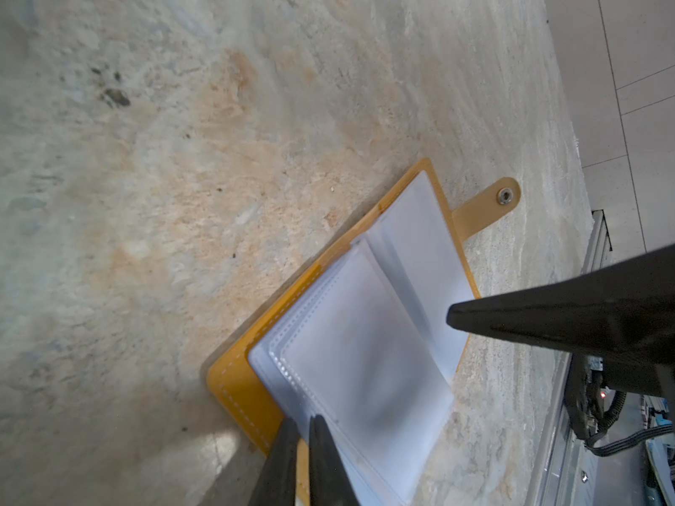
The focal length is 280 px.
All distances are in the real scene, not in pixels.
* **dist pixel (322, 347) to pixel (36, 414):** 80 mm
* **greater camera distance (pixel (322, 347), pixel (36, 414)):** pixel (322, 347)
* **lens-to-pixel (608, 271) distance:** 90 mm
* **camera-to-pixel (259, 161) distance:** 105 mm
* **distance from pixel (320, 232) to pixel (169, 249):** 60 mm
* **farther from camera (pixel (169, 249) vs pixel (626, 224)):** pixel (626, 224)
